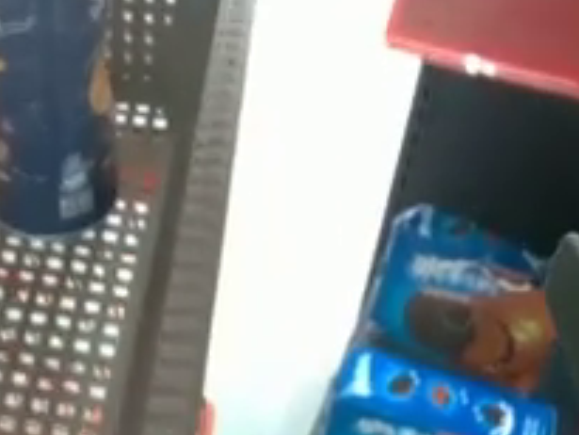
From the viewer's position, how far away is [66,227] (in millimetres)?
419

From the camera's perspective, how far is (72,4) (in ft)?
1.11

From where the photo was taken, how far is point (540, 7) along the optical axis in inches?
14.85

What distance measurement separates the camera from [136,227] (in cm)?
43.1

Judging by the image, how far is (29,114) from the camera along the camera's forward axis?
367 millimetres

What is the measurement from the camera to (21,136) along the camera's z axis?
0.38 m

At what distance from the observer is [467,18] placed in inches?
15.03

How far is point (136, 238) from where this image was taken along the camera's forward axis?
0.43 meters
